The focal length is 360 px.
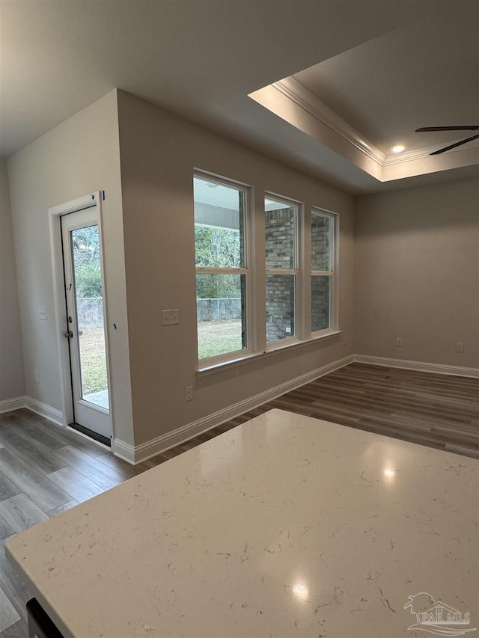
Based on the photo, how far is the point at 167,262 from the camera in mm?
2877

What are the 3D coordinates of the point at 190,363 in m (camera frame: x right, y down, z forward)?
(-0.43, 0.39, 3.12)

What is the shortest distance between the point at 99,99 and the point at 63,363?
2.30 metres

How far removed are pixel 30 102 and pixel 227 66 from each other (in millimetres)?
1564

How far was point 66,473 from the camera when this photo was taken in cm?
265

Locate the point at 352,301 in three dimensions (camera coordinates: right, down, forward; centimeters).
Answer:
(188, -30, 595)

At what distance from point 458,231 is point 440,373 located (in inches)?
80.3

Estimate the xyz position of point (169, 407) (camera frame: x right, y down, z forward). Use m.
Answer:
(-0.58, 0.73, 2.96)

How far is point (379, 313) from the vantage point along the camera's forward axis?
227 inches

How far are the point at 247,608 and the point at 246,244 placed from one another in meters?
3.46

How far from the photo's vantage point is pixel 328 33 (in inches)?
77.7

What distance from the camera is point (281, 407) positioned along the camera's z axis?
389cm

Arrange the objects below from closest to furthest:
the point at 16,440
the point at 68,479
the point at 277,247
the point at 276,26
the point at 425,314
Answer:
the point at 276,26 → the point at 68,479 → the point at 16,440 → the point at 277,247 → the point at 425,314

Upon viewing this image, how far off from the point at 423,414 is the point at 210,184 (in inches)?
123

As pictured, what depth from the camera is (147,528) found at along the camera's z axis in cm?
70

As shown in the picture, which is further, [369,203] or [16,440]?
[369,203]

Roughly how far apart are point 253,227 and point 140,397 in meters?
2.06

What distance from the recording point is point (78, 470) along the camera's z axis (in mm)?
2688

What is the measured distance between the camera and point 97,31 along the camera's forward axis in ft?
6.28

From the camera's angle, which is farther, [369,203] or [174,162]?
[369,203]

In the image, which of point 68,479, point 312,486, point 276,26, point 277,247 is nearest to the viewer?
point 312,486

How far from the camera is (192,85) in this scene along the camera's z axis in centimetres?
244

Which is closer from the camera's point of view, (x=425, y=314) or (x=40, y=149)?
(x=40, y=149)
